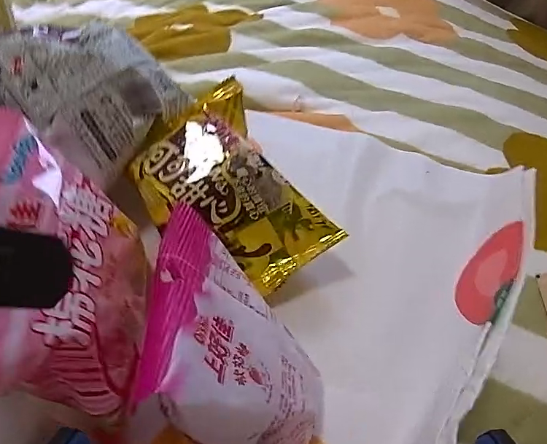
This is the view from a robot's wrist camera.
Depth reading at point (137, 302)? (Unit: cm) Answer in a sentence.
Seen from the camera, point (137, 302) lies at a depth of 14.0 cm.
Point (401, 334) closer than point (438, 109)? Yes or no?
Yes.
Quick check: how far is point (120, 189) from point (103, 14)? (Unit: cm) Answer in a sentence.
Measured point to point, point (120, 189) and point (103, 14) are 78.0 cm apart.
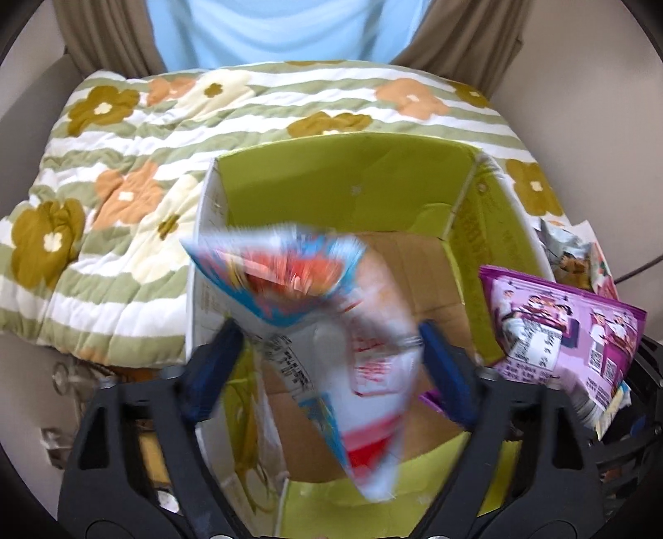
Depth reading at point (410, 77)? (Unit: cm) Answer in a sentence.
Seen from the camera, point (410, 77) lies at a depth of 80.0 cm.
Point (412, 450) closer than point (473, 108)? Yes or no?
Yes.
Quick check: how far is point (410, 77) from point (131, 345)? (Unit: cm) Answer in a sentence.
Measured point to point, point (410, 77) and point (131, 345) are 120.6 cm apart.
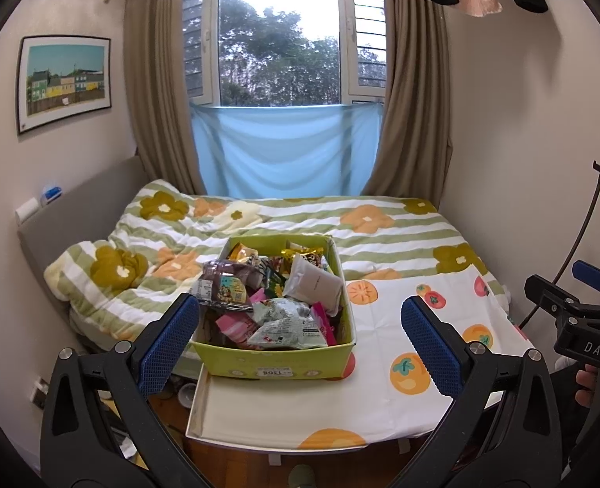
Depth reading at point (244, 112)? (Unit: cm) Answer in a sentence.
Seen from the camera, point (244, 112) lies at a depth of 140.3 cm.
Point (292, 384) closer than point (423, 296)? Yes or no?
Yes.
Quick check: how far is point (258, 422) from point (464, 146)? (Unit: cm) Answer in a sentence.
Measured point to point, point (258, 422) and point (464, 146) are 158.3 cm apart.
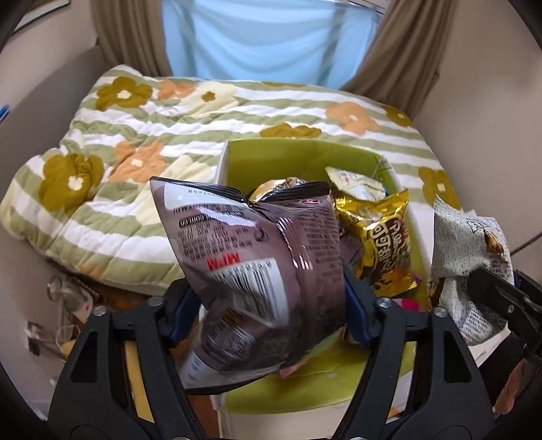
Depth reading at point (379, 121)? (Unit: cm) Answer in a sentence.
Seen from the camera, point (379, 121) lies at a depth of 92.1 cm.
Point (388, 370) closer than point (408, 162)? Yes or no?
Yes.
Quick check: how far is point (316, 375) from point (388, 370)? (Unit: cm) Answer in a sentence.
Measured point to point, point (316, 375) and point (388, 370) are 21.0 cm apart.
